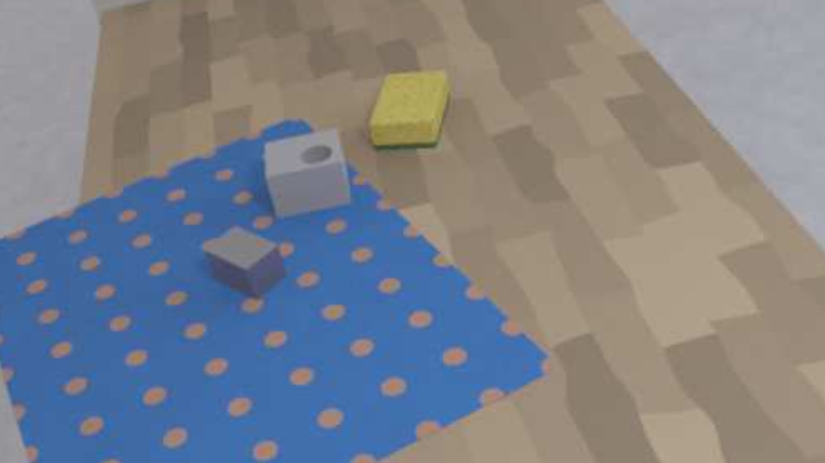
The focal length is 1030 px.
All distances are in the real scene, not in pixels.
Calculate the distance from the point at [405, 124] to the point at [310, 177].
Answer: 0.132 m
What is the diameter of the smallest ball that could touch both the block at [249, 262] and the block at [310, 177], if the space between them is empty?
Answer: 0.065 m
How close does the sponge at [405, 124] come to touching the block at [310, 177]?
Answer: 0.042 m
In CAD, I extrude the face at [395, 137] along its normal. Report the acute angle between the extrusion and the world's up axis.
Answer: 89°
